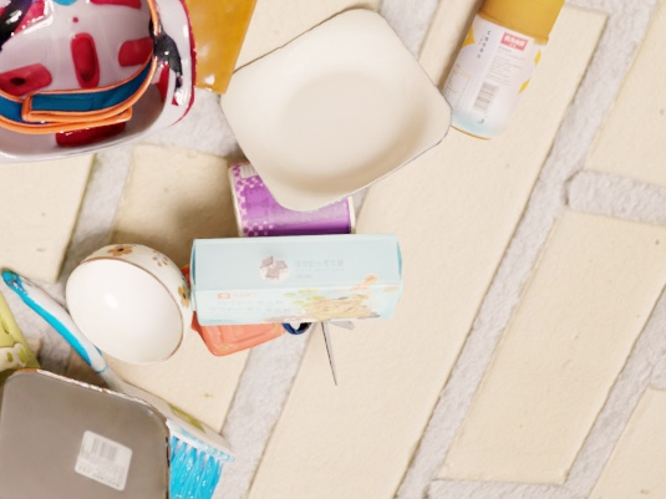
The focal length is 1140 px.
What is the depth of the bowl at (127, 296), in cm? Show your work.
Endpoints: (65, 301), (190, 301)
Physical span ≈ 11.0 cm
Span in the image = 190 − 65 = 125 px
Distance = focal length × physical span ÷ span in the image = 1140 × 11.0 ÷ 125 = 100.3 cm
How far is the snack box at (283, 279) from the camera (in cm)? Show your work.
Endpoints: (188, 282), (403, 277)
Physical span ≈ 18.0 cm
Span in the image = √((403 − 188)² + (282 − 277)²) = 215 px
Distance = focal length × physical span ÷ span in the image = 1140 × 18.0 ÷ 215 = 95.4 cm
